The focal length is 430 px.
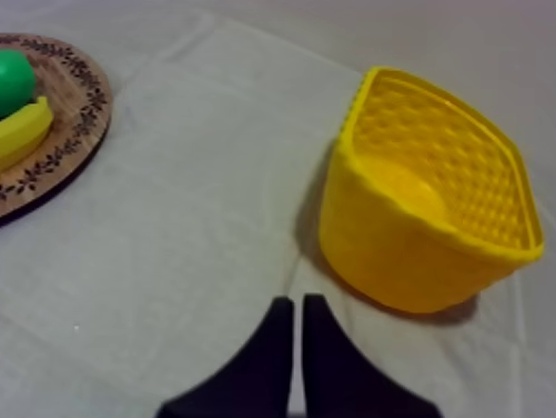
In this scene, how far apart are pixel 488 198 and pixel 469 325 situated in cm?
13.2

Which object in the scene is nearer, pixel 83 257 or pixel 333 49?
pixel 83 257

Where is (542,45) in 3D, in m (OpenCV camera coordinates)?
(0.387, -0.247, 0.520)

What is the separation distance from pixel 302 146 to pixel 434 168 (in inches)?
5.95

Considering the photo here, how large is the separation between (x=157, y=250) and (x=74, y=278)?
0.07 metres

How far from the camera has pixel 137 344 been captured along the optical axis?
25.9 centimetres

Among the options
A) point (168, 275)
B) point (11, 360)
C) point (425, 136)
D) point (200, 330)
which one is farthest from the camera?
point (425, 136)

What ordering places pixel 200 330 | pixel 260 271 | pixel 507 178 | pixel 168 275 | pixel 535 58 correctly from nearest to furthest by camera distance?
pixel 200 330 < pixel 168 275 < pixel 260 271 < pixel 507 178 < pixel 535 58

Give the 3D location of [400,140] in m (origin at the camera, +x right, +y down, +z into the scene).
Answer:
(0.133, -0.075, 0.458)

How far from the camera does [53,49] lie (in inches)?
16.55

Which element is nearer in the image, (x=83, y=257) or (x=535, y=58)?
(x=83, y=257)

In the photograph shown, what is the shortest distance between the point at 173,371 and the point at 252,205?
0.542 ft

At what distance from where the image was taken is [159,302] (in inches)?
11.20

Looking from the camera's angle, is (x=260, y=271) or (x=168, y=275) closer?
(x=168, y=275)

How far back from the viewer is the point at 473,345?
0.34 meters

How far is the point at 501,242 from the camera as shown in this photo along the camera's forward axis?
0.34 meters

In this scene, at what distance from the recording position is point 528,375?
1.071ft

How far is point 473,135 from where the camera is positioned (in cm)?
42.1

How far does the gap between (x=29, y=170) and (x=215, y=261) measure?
17.1 cm

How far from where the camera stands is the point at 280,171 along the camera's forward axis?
0.41 metres

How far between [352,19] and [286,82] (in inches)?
6.44

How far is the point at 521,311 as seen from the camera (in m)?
0.38

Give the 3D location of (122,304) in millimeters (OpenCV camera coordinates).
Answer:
(-106, 64, 275)
